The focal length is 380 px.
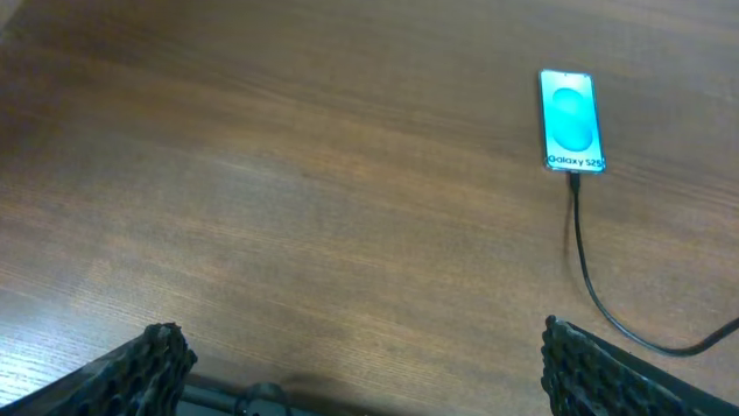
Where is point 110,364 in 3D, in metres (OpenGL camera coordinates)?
(-0.048, -0.029, -0.069)

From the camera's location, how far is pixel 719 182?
0.46 m

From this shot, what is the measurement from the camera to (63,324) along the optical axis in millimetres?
363

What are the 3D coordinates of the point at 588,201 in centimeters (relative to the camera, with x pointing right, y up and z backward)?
(25.7, 0.8, -44.3)

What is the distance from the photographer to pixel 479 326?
0.39 meters

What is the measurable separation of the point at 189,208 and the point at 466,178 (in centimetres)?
31.4

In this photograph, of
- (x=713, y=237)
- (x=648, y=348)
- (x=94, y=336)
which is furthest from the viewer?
(x=713, y=237)

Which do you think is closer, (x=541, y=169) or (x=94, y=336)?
(x=94, y=336)

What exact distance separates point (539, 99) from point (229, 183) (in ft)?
1.32

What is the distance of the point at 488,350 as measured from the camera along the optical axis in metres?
0.38

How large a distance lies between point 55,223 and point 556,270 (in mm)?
540

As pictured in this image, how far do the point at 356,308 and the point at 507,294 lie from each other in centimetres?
16.0

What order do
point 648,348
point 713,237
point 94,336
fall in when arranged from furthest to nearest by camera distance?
point 713,237 > point 648,348 > point 94,336

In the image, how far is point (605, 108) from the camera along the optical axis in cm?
49.2

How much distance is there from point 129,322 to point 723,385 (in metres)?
0.60

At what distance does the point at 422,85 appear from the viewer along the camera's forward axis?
48.8cm

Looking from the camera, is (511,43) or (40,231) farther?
(511,43)

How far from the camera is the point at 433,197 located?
43.3 cm

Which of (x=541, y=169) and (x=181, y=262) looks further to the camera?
(x=541, y=169)

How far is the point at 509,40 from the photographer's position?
525mm

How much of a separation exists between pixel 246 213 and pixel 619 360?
1.274 feet

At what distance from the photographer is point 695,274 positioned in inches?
16.48

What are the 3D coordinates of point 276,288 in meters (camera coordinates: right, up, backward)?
(-0.095, -0.082, -0.387)
